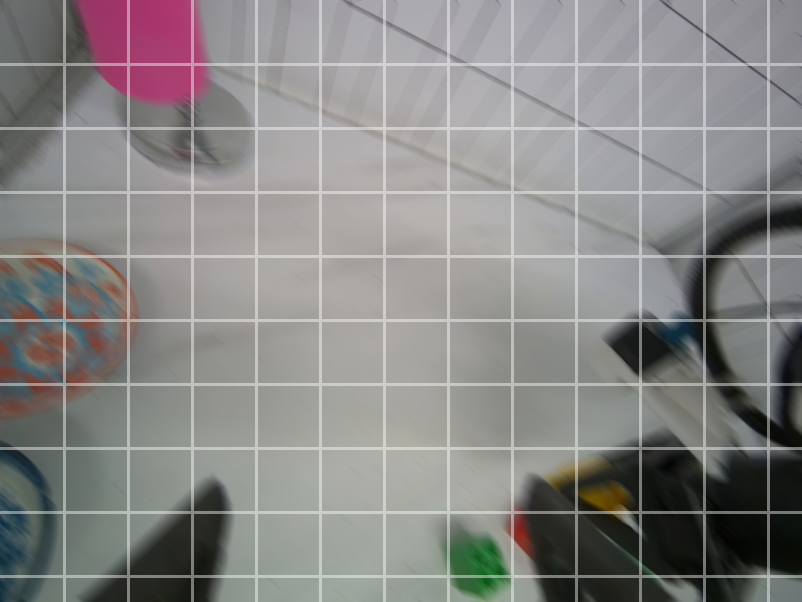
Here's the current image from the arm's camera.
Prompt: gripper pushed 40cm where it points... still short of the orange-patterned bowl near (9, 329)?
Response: No

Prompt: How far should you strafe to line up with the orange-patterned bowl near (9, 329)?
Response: Left by 26.7cm

